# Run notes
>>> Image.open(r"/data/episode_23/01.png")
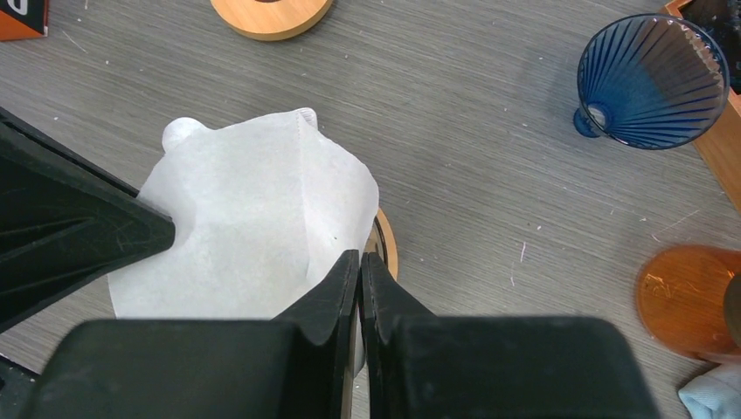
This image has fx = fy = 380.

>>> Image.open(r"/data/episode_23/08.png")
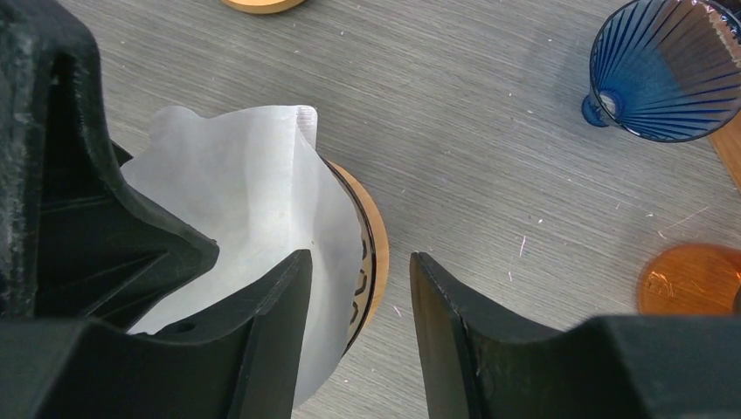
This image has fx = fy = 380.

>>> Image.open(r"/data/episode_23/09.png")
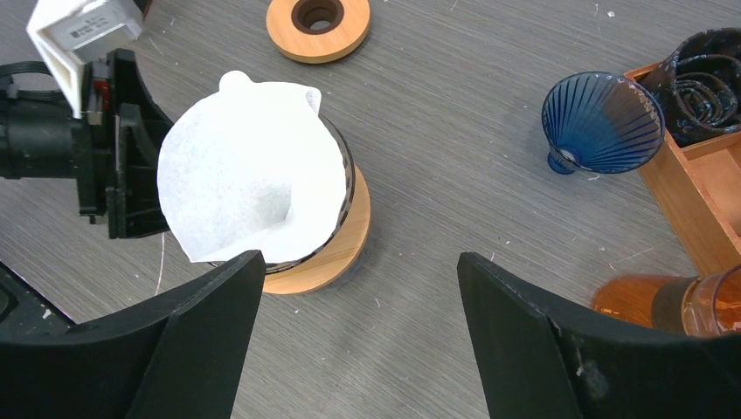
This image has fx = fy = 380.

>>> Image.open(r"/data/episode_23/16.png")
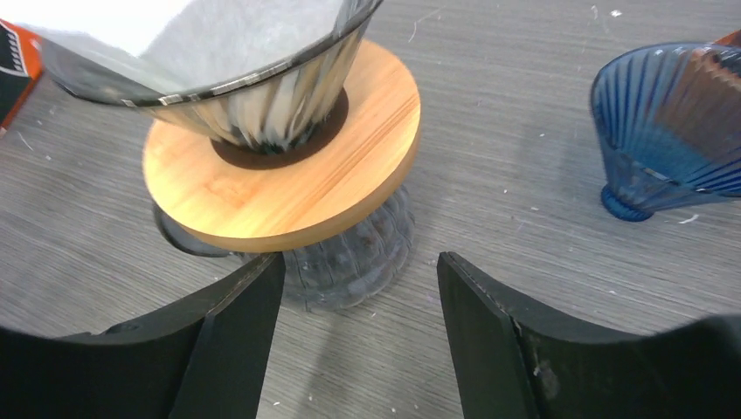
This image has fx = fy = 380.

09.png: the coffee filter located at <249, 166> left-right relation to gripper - Left
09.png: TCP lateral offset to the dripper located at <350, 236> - Left: 0.8 centimetres
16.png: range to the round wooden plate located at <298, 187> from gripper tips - 3.7 centimetres
